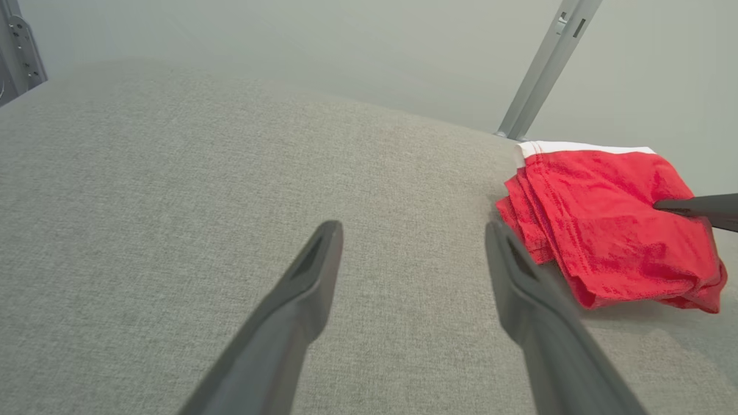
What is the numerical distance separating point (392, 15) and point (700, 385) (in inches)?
26.63

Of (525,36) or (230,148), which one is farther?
(525,36)

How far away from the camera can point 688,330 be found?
272mm

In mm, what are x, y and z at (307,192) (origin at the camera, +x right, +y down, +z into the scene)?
(-49, -13, 300)

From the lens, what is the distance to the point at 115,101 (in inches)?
13.92

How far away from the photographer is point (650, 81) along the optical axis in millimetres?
691

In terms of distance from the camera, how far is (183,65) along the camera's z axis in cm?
43.9

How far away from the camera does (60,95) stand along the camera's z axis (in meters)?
0.355

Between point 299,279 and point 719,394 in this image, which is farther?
point 719,394

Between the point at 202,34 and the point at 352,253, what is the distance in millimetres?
645

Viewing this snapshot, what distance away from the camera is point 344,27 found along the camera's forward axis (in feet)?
2.215

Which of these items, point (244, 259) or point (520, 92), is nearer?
point (244, 259)

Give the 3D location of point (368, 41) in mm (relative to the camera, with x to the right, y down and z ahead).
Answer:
(1, -318, 688)

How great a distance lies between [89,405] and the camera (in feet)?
0.571

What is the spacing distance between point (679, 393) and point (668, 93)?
2.421ft

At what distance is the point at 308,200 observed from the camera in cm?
29.4

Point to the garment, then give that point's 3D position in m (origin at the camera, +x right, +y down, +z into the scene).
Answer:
[615,217], at (0.198, 0.008, 0.266)

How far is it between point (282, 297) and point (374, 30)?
0.694 m
